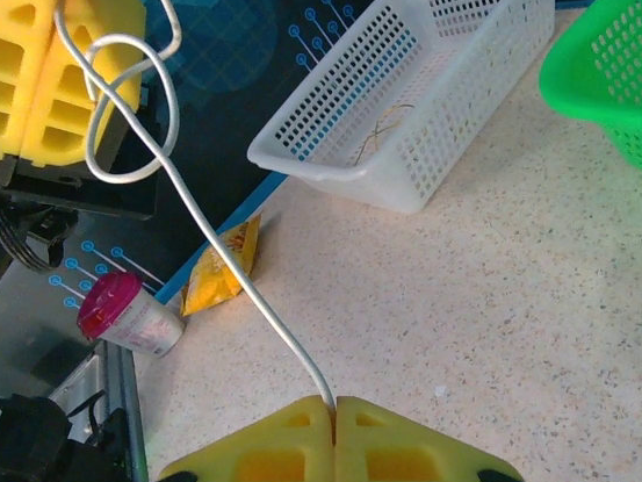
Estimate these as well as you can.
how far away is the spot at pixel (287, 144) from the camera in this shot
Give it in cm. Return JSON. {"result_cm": 60.0}
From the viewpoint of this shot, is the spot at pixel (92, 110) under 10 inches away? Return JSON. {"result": true}
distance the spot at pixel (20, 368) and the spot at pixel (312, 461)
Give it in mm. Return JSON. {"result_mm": 842}
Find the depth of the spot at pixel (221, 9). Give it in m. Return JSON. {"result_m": 0.666}
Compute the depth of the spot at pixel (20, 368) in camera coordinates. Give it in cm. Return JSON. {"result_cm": 73.2}
